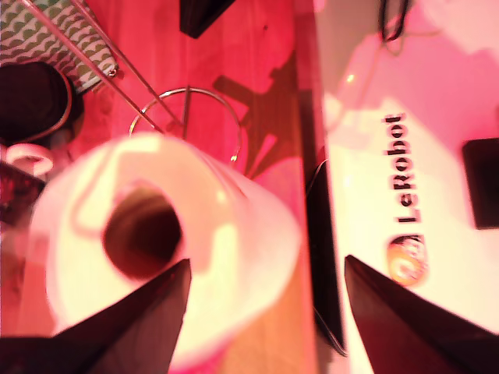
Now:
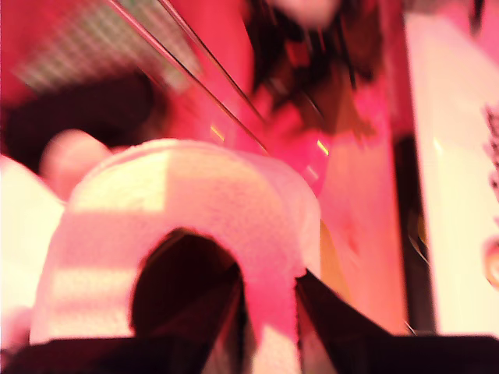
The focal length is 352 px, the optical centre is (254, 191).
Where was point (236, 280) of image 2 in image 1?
on the gripper
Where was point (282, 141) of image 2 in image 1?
[203, 140]
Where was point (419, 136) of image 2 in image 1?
[332, 139]
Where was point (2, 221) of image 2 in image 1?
out of view
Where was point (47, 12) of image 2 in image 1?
out of view
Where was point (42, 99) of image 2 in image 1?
out of view
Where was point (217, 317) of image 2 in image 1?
on the gripper
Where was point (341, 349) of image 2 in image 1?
on the gripper
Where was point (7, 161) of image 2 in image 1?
out of view
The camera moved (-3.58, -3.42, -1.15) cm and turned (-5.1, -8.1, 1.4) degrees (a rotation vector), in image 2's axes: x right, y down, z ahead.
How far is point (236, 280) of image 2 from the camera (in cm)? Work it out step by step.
Match in image 1: it moves with the camera, so can't triangulate
Estimated depth ≈ 11.0 cm
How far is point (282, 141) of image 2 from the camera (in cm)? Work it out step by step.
Match in image 1: (203, 140)
Lens distortion: small
Without the rotation = (203, 140) rotated by (5.1, 8.1, -1.4) degrees = (251, 109)
Disparity in y = 109 − 141 = -32 px
Pixels from centre = 109 − 191 = -82 px
Depth = (focal length × move down − pixels from centre × move ahead) / disparity = (352 × (-3.42) − (-82) × (-1.15)) / (-32) = (-1203.84 − 94.3) / (-32) = -1298.14 / (-32) = 40.6 cm
